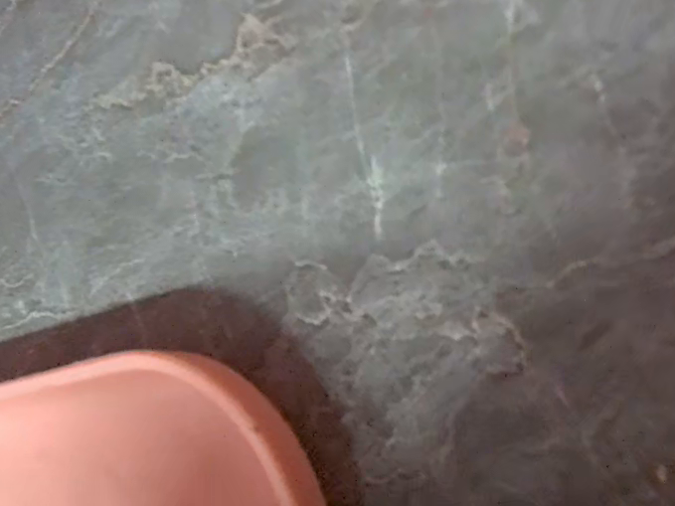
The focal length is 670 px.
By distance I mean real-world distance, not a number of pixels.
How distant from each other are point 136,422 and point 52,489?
0.118ft

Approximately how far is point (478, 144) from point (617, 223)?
0.080ft

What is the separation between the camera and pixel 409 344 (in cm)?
10.9

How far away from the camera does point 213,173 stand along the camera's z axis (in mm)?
135

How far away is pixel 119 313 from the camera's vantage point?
0.153 metres

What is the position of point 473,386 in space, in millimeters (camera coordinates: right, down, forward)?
(22, 20, 102)

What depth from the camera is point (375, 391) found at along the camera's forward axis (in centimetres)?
11.3

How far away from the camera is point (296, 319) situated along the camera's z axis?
12.4 cm

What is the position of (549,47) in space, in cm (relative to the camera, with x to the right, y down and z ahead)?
(3.1, -2.8, 9.4)

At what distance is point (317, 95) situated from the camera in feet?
0.393

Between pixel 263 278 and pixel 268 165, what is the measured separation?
0.063 feet

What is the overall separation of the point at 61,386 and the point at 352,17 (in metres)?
0.087

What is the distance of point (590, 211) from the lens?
3.57 inches

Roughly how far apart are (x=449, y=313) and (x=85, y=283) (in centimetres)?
8.8

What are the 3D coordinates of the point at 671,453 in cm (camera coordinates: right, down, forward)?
(4.6, 2.6, 8.4)

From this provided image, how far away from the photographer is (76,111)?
15.8 cm

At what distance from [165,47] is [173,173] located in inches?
0.89

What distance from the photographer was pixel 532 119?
0.096 m
